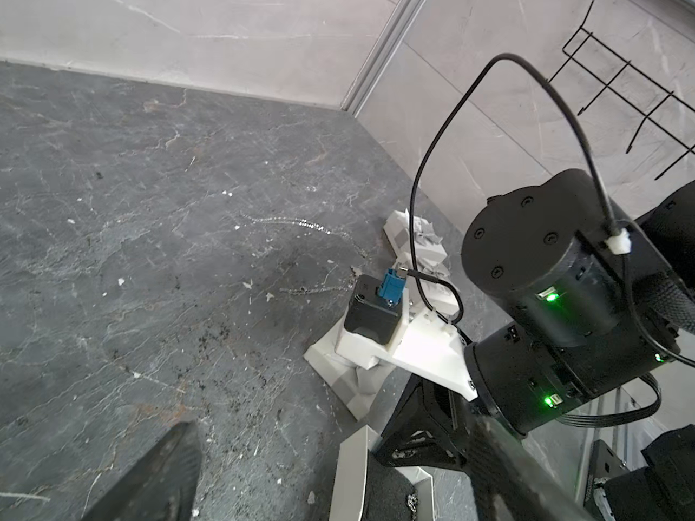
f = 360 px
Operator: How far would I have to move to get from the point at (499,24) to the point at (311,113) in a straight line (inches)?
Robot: Around 15.8 in
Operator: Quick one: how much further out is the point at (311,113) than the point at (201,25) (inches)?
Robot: Around 8.2 in
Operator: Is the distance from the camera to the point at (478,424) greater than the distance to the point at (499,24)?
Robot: No
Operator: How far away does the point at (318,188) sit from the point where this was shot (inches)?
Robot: Around 22.0 in
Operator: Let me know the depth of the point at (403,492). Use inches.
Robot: Around 11.9 in
